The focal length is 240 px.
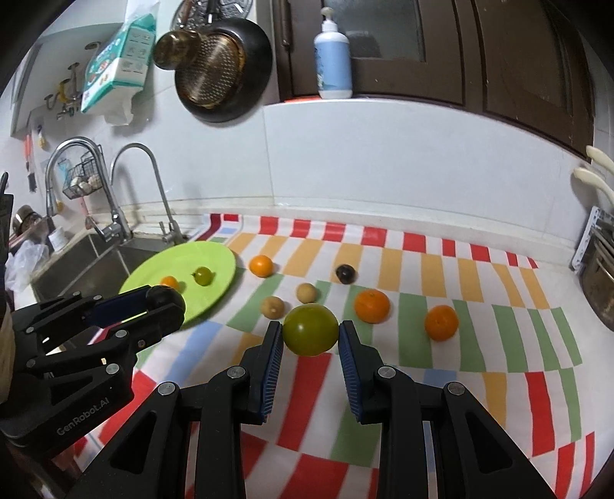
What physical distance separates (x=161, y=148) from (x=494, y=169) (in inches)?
28.64

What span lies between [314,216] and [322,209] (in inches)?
0.80

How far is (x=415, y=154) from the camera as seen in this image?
1.107 ft

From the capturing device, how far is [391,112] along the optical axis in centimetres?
30.8

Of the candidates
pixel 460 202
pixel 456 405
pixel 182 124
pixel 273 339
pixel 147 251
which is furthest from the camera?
pixel 147 251

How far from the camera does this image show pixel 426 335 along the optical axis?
245 mm

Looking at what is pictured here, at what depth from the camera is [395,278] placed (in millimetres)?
332

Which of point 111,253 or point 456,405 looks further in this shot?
point 111,253

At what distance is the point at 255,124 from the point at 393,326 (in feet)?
1.346

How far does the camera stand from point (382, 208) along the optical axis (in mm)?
411

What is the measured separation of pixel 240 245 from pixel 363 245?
0.229m

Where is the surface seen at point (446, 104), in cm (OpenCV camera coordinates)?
(25.3, -29.7, 31.1)

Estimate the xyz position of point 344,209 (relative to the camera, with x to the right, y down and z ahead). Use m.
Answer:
(0.063, -0.104, 0.434)

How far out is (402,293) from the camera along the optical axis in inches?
12.06

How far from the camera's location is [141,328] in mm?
106

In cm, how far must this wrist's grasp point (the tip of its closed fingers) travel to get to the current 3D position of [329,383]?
11.6

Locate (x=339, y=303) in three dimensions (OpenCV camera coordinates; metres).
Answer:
(0.037, 0.050, 0.300)

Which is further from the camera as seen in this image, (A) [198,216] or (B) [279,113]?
(A) [198,216]

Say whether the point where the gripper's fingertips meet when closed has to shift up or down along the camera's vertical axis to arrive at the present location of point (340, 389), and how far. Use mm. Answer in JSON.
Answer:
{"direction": "down", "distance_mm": 84}

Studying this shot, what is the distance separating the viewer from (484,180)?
0.315 metres

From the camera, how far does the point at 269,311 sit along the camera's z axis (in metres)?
0.273

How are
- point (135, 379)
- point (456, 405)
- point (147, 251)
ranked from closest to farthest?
point (456, 405)
point (135, 379)
point (147, 251)

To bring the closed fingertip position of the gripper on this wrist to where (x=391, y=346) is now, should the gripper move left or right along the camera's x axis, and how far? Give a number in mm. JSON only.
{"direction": "right", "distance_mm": 88}

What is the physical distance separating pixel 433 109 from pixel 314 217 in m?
0.298

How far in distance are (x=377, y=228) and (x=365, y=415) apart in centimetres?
38.7

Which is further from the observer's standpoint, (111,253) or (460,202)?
(111,253)

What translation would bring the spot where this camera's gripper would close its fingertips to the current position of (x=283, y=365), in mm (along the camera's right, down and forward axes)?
(-29, 69, 102)
